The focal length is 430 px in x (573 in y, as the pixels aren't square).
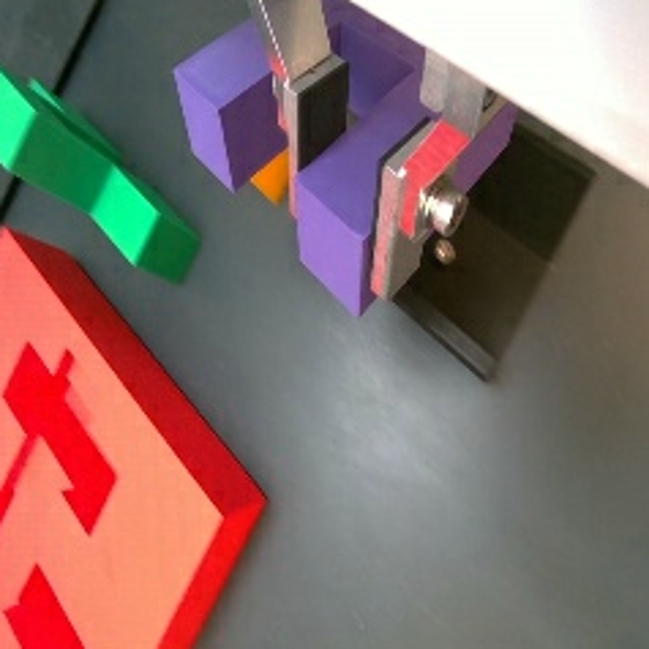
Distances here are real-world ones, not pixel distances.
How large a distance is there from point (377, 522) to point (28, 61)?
1.290 feet

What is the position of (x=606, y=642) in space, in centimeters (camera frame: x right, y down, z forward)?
(13.3, 11.3, 20.1)

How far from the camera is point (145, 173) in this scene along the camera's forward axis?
330 millimetres

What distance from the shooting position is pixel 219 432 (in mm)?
282

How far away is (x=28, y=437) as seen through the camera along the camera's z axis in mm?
273

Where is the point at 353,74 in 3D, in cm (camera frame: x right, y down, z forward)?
(1.4, -9.1, 20.5)

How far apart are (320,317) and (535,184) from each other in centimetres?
13.1

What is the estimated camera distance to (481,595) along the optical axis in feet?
0.723

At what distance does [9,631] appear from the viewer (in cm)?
25.4

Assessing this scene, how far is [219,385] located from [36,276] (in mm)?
132

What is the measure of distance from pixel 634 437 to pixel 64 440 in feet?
1.115

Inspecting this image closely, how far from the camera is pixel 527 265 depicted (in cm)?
22.4

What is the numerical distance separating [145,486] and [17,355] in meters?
0.124

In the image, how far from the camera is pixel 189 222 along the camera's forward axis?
1.018 feet

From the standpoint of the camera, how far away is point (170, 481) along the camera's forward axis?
0.750ft

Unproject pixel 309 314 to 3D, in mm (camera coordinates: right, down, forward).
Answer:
(-9, -5, 271)

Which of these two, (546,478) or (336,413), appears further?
(336,413)

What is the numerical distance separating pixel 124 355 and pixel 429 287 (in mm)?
194

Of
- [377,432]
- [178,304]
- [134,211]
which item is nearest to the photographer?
[377,432]

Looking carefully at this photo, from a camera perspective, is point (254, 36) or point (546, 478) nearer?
point (254, 36)

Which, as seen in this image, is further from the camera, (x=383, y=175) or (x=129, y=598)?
(x=129, y=598)

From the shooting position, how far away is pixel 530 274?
0.224 meters

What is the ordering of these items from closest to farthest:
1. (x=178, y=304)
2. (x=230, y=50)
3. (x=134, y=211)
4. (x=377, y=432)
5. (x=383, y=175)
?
(x=383, y=175) → (x=230, y=50) → (x=377, y=432) → (x=134, y=211) → (x=178, y=304)
